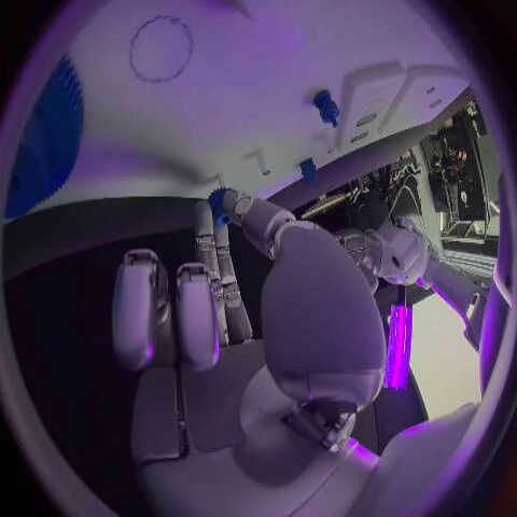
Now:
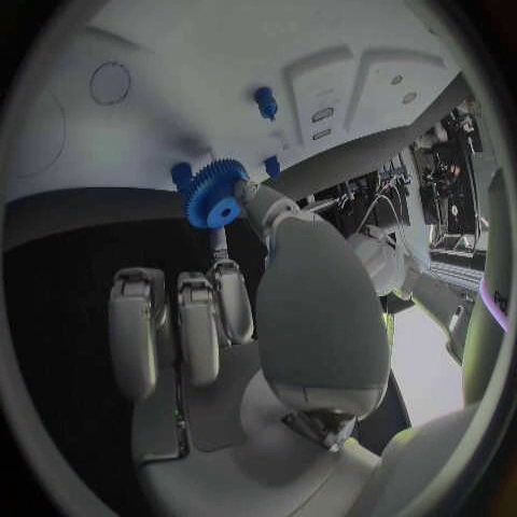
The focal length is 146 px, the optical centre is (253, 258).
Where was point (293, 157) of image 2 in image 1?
[328, 158]
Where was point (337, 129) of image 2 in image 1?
[373, 132]
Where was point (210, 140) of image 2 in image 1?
[258, 144]
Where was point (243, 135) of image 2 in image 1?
[292, 138]
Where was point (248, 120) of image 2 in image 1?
[301, 123]
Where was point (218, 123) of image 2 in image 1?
[274, 124]
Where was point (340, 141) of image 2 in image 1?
[370, 141]
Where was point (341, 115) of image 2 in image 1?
[380, 120]
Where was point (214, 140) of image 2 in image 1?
[265, 143]
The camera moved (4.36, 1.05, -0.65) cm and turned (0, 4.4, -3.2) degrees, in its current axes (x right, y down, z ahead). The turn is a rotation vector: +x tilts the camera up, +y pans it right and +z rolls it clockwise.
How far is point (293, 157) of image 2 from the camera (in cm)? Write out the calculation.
Match in image 1: (328, 158)
Lens distortion: too large to triangulate
Depth: about 20.9 cm
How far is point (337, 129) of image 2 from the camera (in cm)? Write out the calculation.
Match in image 1: (373, 132)
Lens distortion: too large to triangulate
Depth: about 14.4 cm
